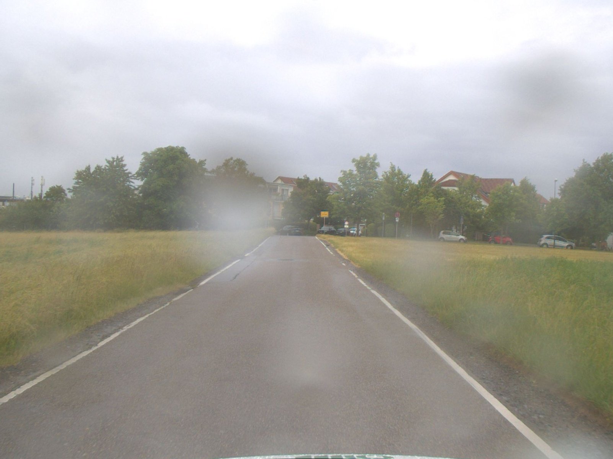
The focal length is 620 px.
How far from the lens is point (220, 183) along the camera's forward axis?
261 ft

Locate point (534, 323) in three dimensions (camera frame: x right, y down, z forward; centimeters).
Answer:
(318, 125, 860)

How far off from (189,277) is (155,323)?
8.58 meters

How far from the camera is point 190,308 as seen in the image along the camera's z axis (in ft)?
38.0

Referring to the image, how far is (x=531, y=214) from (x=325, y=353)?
3043 inches

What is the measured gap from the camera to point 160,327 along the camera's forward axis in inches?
365

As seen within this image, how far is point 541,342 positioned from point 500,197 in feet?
222

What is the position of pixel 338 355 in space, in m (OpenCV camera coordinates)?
(0.39, 1.45, 7.48)

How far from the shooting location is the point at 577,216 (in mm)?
68977

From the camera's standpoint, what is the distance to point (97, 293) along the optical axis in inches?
372

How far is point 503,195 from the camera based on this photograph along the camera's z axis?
71.3 m

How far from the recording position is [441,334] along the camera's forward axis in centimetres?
935

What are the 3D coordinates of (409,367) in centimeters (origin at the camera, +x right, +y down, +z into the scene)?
(115, 147, 692)

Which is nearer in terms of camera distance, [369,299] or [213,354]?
[213,354]

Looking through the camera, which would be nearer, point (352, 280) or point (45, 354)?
point (45, 354)

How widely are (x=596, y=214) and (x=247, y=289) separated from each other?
211 ft

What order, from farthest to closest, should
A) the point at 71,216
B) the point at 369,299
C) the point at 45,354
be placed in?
the point at 71,216 > the point at 369,299 > the point at 45,354

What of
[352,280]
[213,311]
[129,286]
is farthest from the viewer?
[352,280]

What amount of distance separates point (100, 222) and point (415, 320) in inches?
2593

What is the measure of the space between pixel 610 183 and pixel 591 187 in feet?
6.44

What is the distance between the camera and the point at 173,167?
7444 cm

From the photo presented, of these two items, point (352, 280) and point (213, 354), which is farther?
point (352, 280)

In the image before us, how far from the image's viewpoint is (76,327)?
916 centimetres
